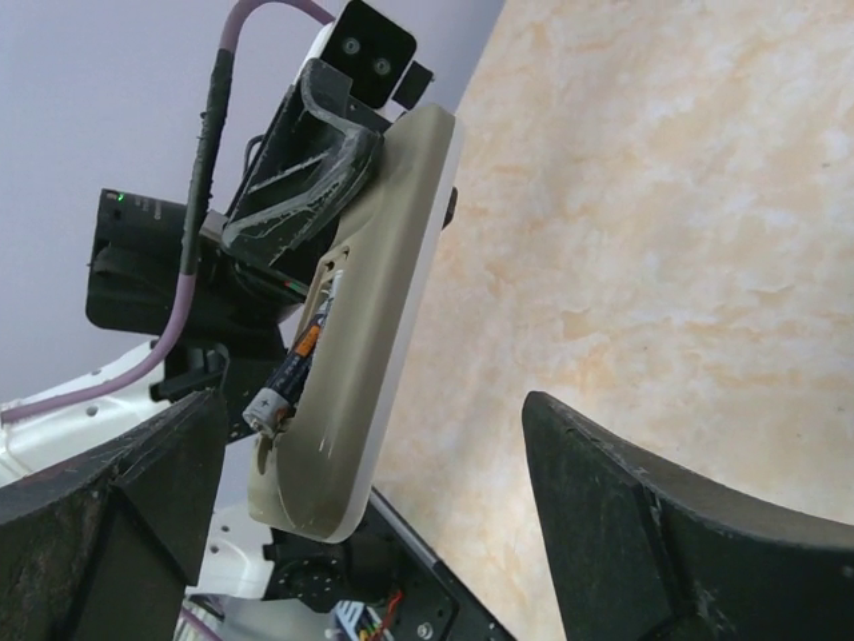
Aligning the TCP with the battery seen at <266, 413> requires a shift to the left.
